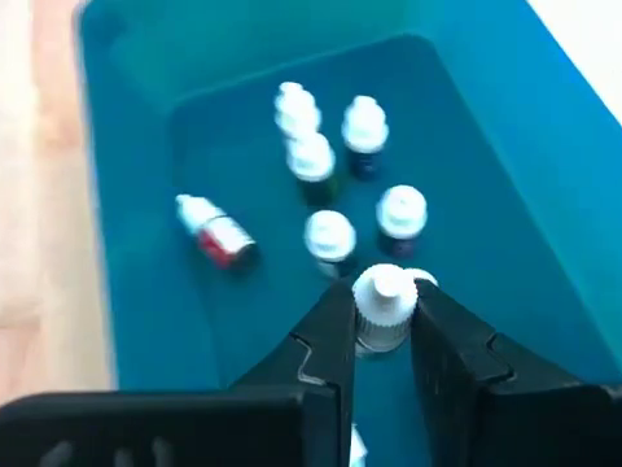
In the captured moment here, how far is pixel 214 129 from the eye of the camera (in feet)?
0.79

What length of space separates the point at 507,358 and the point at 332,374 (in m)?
0.03

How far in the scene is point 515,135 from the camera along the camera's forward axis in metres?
0.20

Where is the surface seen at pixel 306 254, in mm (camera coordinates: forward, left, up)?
(204, 1, -10)

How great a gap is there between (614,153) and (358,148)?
0.10 meters

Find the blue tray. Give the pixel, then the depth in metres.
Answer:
(559, 234), 0.187 metres

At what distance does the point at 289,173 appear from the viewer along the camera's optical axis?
0.22 metres

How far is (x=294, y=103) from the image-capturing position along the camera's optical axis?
18.6 centimetres

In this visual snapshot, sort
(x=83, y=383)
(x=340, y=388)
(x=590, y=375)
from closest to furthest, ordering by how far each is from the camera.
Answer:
(x=340, y=388) → (x=590, y=375) → (x=83, y=383)

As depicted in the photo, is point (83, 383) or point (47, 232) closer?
point (83, 383)

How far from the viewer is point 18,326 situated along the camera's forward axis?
0.21 m

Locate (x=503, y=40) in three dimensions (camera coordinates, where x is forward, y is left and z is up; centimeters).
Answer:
(19.1, -9.1, 9.1)

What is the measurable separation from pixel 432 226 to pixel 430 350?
0.13 meters

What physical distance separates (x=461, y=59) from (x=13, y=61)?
0.28m

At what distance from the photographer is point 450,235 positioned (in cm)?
19.8

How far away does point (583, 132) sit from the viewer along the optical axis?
0.16m

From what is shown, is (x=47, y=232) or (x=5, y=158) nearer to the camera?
(x=47, y=232)

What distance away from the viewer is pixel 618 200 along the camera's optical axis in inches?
5.94
